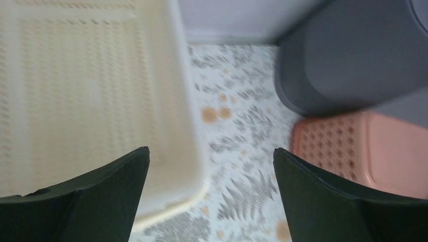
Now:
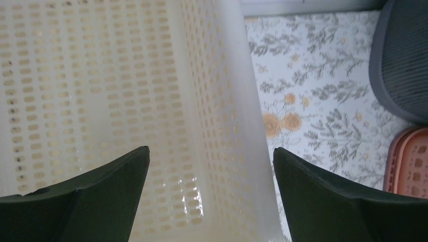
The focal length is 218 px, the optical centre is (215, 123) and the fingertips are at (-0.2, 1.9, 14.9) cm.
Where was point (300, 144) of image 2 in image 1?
[232, 129]
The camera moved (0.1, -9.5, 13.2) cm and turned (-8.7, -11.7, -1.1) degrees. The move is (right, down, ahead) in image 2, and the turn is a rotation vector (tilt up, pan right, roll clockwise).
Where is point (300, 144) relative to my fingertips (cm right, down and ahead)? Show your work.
Match in image 1: (232, 129)
Lens distortion: small
Without the rotation = (232, 129) rotated by (8.7, 11.7, 1.1) degrees = (279, 96)
Shift in y = 96 − 144 = -48 px
Pixels from centre = 96 − 123 = -27 px
Depth = (focal length × move down − pixels from centre × move ahead) / shift = (218 × (-9.5) − (-27) × 13.2) / (-48) = (-2071 − (-356.4)) / (-48) = -1714.6 / (-48) = 35.7 cm
Right of the camera ≈ 14.0 cm
Down from the camera ≈ 3.6 cm
Offset = (right, down, depth) − fingertips = (14.0, 3.6, 35.7) − (-0.2, 1.9, 14.9) = (14.2, 1.7, 20.8) cm
Would the fingertips close on that exact spot? no
